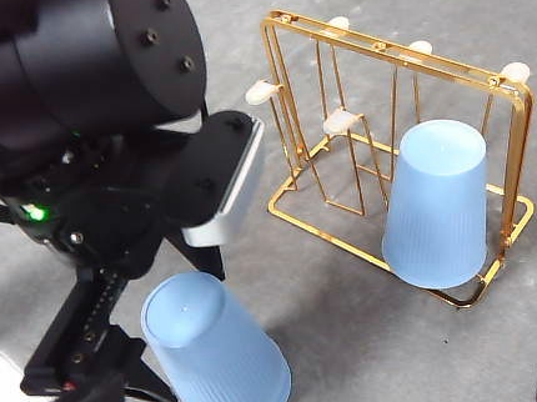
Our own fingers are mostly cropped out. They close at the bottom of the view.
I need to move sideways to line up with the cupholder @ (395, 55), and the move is 4.6 cm right.
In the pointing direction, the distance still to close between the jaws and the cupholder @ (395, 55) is 31.6 cm.
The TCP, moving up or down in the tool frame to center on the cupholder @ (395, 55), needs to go 5.7 cm up.
